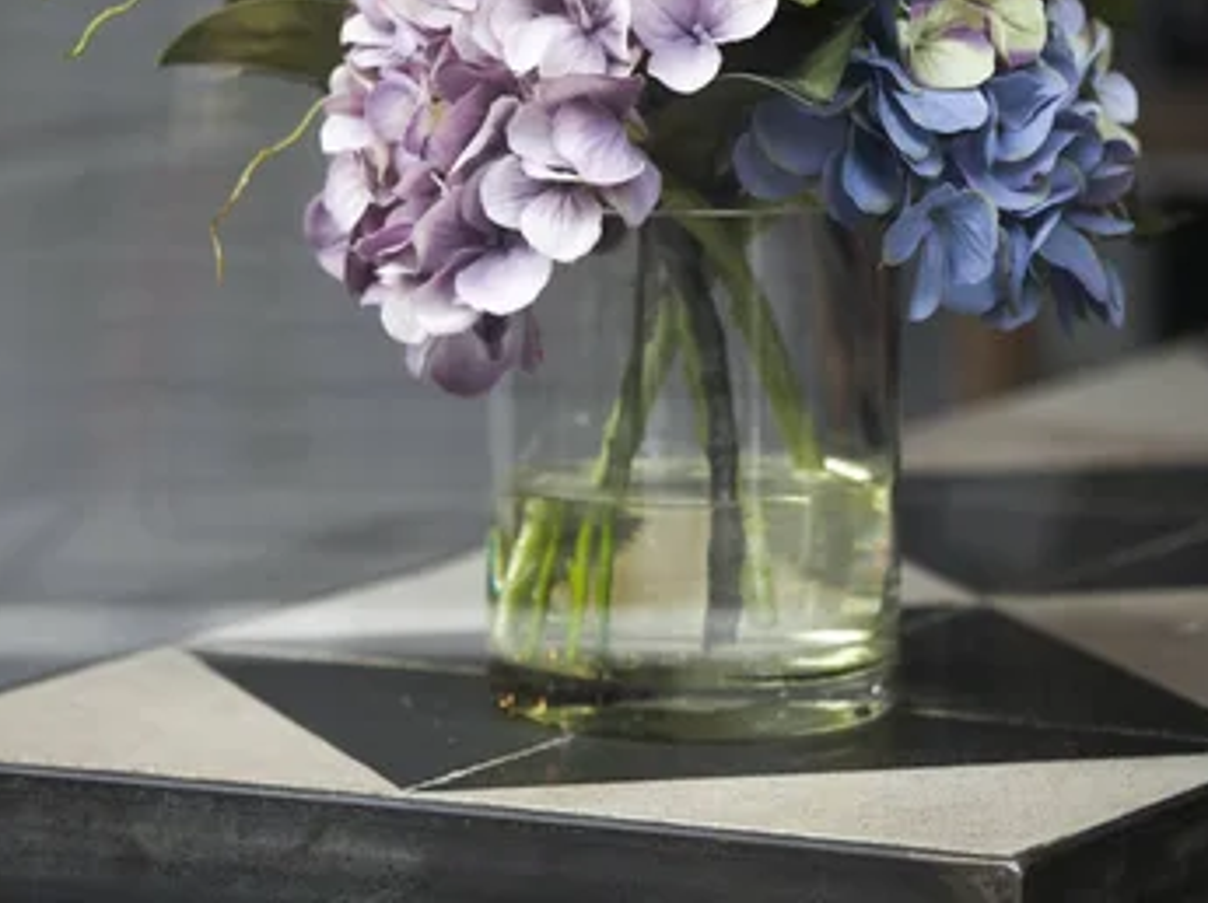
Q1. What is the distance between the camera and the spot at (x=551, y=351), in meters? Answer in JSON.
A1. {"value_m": 1.530}

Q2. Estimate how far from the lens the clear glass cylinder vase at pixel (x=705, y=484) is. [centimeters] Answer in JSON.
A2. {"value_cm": 152.2}

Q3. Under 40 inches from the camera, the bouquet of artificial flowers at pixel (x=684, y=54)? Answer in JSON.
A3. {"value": false}

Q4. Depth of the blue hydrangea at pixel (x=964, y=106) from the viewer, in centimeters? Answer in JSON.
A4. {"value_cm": 146.6}

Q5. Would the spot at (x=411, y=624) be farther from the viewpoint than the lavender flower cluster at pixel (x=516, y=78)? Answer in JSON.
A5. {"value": true}

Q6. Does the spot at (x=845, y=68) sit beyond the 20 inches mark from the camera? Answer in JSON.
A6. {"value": true}

